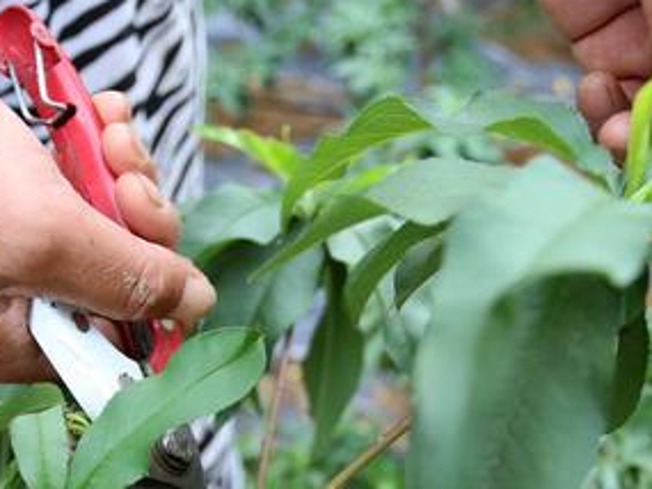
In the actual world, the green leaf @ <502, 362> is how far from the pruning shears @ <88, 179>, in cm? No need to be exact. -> 19
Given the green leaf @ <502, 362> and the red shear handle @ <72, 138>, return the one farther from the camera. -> red shear handle
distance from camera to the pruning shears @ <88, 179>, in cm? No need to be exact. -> 46
